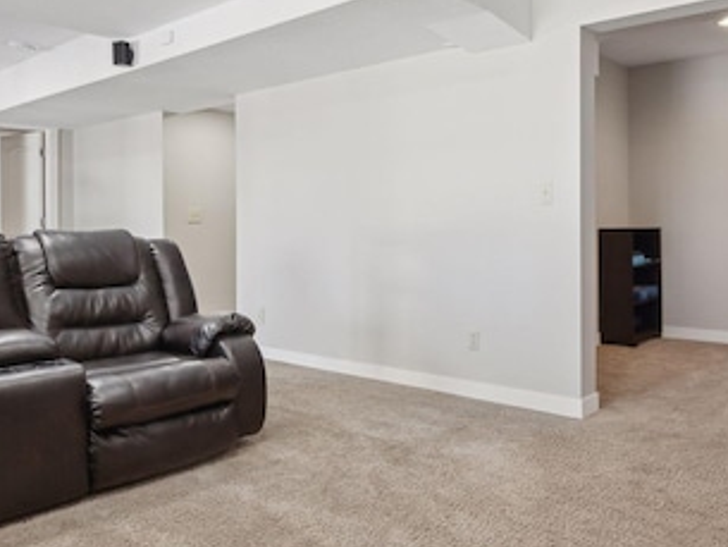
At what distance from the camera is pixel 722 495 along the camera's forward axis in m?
2.53

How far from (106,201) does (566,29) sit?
200 inches

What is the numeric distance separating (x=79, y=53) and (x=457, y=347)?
137 inches

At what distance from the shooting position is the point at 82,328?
11.3 ft

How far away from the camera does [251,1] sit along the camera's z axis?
3700 mm

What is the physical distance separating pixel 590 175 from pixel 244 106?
3.08 metres

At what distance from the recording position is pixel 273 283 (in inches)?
216

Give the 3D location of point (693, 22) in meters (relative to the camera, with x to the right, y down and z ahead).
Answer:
(2.37, -1.80, 4.37)

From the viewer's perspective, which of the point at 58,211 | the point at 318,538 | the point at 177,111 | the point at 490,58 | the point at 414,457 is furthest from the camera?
the point at 58,211

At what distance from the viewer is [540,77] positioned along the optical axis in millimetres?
3633

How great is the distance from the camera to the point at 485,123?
394cm

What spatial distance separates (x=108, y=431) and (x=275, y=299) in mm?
2626

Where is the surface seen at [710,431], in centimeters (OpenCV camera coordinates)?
(177, 80, 327)

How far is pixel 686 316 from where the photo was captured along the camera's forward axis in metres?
5.76

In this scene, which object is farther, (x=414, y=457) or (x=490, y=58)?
(x=490, y=58)

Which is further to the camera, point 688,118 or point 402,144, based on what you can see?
point 688,118

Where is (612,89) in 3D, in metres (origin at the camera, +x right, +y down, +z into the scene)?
(2.26, -1.67, 5.65)

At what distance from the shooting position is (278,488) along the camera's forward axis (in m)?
2.91

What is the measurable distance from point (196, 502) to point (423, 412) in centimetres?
145

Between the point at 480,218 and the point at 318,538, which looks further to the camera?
the point at 480,218

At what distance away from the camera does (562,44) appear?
351 centimetres

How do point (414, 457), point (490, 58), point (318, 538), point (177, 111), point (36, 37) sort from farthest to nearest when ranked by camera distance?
1. point (177, 111)
2. point (36, 37)
3. point (490, 58)
4. point (414, 457)
5. point (318, 538)

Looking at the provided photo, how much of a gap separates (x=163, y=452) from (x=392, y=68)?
2.74 m
